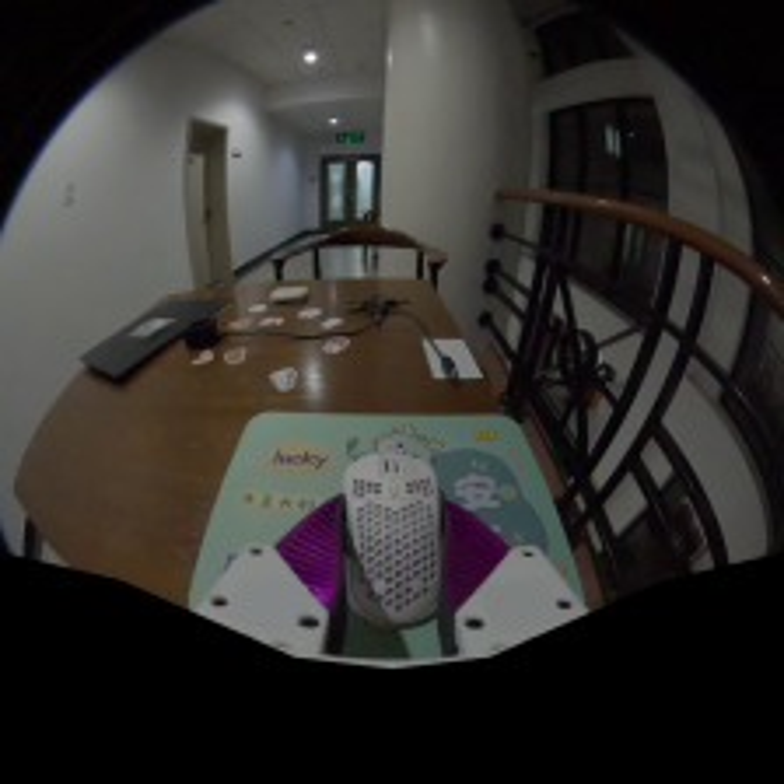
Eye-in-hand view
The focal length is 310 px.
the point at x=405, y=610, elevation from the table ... 32 millimetres
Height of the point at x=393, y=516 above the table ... 54 millimetres
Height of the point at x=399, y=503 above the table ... 56 millimetres
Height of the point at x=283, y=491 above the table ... 0 millimetres
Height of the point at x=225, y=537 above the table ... 0 millimetres
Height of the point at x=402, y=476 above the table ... 59 millimetres
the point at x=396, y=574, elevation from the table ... 42 millimetres
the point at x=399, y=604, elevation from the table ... 34 millimetres
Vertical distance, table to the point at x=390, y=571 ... 43 millimetres
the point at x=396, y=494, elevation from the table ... 58 millimetres
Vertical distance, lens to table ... 195 millimetres
